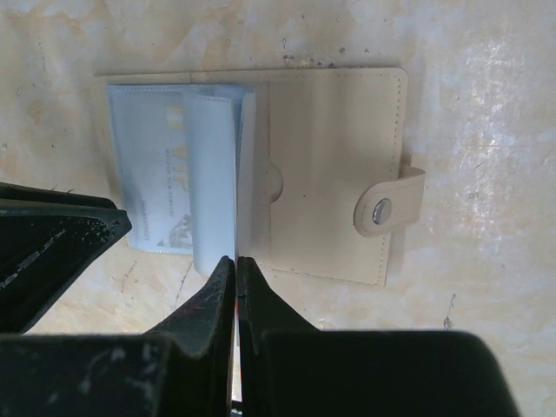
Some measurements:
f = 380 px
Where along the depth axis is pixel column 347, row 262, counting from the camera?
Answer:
Close to 202 millimeters.
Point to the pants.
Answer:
I don't see the pants anywhere in the frame.
